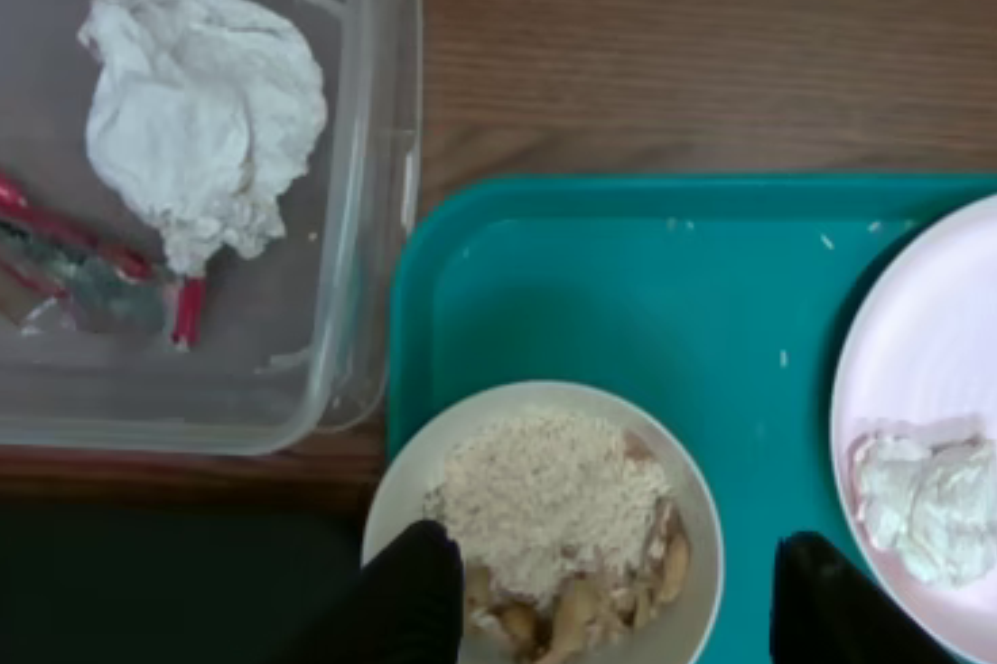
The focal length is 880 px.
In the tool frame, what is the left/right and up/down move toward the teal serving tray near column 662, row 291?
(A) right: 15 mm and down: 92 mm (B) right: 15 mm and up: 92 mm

(A) right: 15 mm and down: 92 mm

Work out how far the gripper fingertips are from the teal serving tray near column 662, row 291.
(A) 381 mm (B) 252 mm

(B) 252 mm

